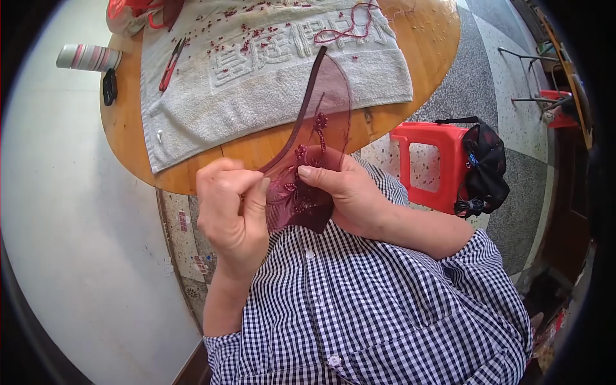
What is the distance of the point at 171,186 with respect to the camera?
0.941 feet

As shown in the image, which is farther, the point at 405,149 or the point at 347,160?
the point at 405,149

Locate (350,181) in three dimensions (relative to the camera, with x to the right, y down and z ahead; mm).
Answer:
(47, -12, 184)

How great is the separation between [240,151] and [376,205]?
188 mm

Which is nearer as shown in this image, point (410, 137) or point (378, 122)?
point (378, 122)

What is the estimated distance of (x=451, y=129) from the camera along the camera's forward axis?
451 mm

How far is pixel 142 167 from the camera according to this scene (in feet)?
0.939

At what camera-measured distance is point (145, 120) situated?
264 millimetres

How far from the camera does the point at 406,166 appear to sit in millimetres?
773

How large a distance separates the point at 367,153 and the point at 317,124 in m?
0.797

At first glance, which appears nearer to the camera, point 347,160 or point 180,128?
point 347,160

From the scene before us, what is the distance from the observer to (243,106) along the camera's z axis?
9.15 inches

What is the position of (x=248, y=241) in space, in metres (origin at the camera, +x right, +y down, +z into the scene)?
(-0.045, 0.040, 0.163)

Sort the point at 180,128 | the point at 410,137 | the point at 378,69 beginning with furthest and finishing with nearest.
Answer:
the point at 410,137 → the point at 180,128 → the point at 378,69

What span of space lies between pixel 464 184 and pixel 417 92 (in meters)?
0.399

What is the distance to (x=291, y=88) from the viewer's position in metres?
0.221

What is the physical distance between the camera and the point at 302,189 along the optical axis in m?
0.230

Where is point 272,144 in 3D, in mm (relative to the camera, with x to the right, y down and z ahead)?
(-36, -65, 249)

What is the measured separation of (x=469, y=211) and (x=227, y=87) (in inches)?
27.05

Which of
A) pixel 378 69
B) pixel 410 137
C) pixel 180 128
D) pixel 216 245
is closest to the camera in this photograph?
pixel 216 245

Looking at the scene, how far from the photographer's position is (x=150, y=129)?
0.266 meters

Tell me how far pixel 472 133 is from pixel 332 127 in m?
0.517

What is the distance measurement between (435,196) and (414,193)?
0.150 m
